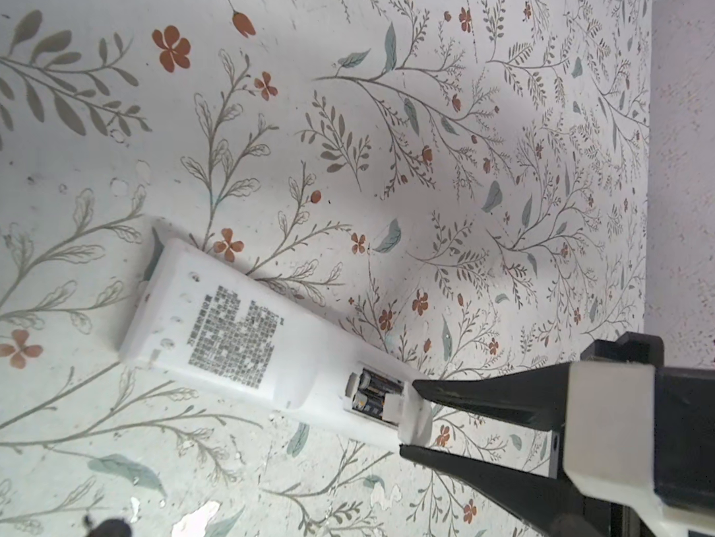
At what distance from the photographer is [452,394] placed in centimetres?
21.1

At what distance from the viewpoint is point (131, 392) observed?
174mm

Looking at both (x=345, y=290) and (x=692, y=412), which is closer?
(x=692, y=412)

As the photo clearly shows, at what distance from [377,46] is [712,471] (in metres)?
0.252

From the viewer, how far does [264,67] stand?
21.9cm

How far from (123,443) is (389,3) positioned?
26.9cm

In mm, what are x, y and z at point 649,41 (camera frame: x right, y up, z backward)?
(428, 310, -676)

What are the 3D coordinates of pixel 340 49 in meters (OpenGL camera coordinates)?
(-0.011, 0.114, -0.253)

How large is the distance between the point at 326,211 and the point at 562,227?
12.50 inches

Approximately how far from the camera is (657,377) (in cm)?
11.3

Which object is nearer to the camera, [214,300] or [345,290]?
[214,300]

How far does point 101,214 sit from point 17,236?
28mm

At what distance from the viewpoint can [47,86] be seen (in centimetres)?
15.6

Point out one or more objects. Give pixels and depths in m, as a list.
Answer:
- batteries (372, 393): 0.241 m

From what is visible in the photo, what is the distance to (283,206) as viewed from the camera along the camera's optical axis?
0.225 m

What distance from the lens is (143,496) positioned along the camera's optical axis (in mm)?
176

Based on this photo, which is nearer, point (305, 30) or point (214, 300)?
point (214, 300)

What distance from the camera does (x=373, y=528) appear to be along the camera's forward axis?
0.883ft
